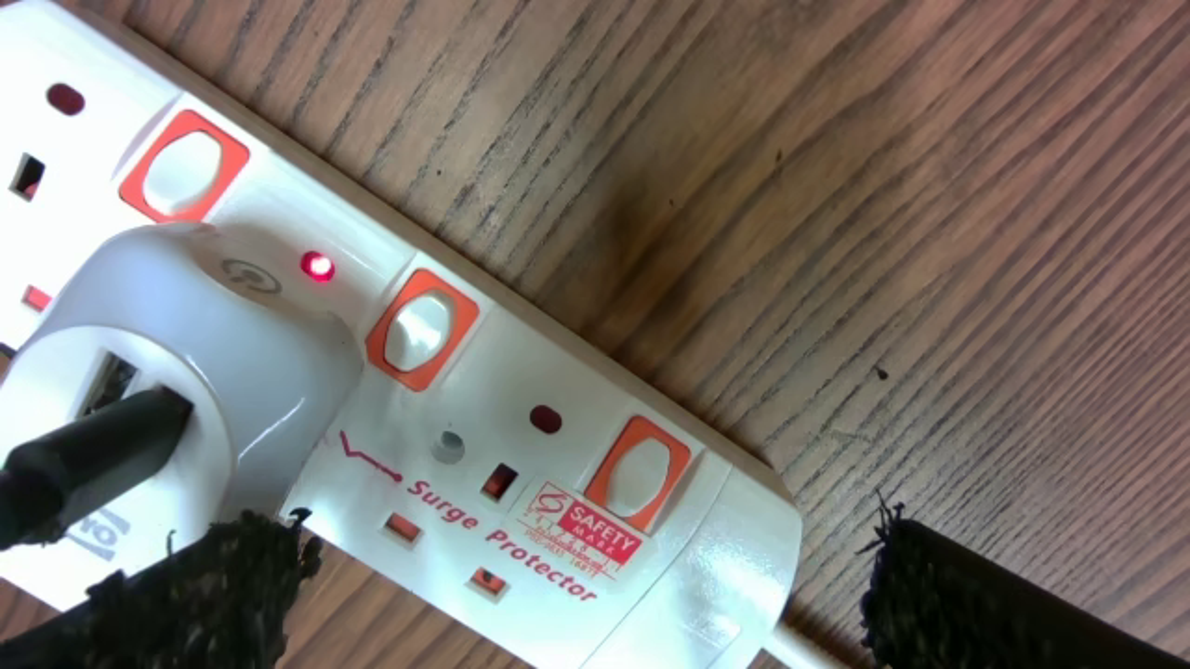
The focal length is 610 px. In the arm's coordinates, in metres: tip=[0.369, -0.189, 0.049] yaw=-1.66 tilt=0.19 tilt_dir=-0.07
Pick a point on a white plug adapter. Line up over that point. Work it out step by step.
White plug adapter: at (188, 393)
Spot straight below the gripper: (590, 461)
Offset right in the image ≈ -0.061 m
Offset up in the image ≈ 0.026 m
Image right, in the arm's axes = (cos(yaw), sin(yaw)) = (cos(-1.66), sin(-1.66)) = (-0.089, -0.996)
Image up, in the arm's axes = (-sin(yaw), cos(yaw)) = (0.996, -0.089)
Move = offset right × image right + offset up × image up = -0.061 × (-0.089, -0.996) + 0.026 × (0.996, -0.089) = (0.031, 0.058) m
Goal = tip + move = (0.369, -0.189) + (0.031, 0.058) = (0.400, -0.131) m
Distance to move = √(0.031² + 0.058²) = 0.066 m
Lined up to begin with (within 0.02 m)? 0.066 ≥ 0.02, so no
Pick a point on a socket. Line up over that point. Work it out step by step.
Socket: at (560, 485)
Spot straight below the gripper: (590, 461)
Offset right in the image ≈ -0.007 m
Offset up in the image ≈ -0.005 m
Image right, in the arm's axes = (cos(yaw), sin(yaw)) = (cos(-1.66), sin(-1.66)) = (-0.089, -0.996)
Image up, in the arm's axes = (-sin(yaw), cos(yaw)) = (0.996, -0.089)
Move = offset right × image right + offset up × image up = -0.007 × (-0.089, -0.996) + (-0.005) × (0.996, -0.089) = (-0.004, 0.007) m
Goal = tip + move = (0.369, -0.189) + (-0.004, 0.007) = (0.365, -0.182) m
Distance to move = √((-0.004)² + 0.007²) = 0.008 m
Lined up to begin with (within 0.02 m)? 0.008 < 0.02, so yes
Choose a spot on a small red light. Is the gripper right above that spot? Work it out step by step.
Small red light: at (320, 270)
Spot straight below the gripper: (590, 461)
Offset right in the image ≈ -0.054 m
Offset up in the image ≈ 0.040 m
Image right, in the arm's axes = (cos(yaw), sin(yaw)) = (cos(-1.66), sin(-1.66)) = (-0.089, -0.996)
Image up, in the arm's axes = (-sin(yaw), cos(yaw)) = (0.996, -0.089)
Move = offset right × image right + offset up × image up = -0.054 × (-0.089, -0.996) + 0.040 × (0.996, -0.089) = (0.045, 0.050) m
Goal = tip + move = (0.369, -0.189) + (0.045, 0.050) = (0.414, -0.139) m
Distance to move = √(0.045² + 0.050²) = 0.067 m
Lined up (within 0.02 m)? 0.067 ≥ 0.02, so no
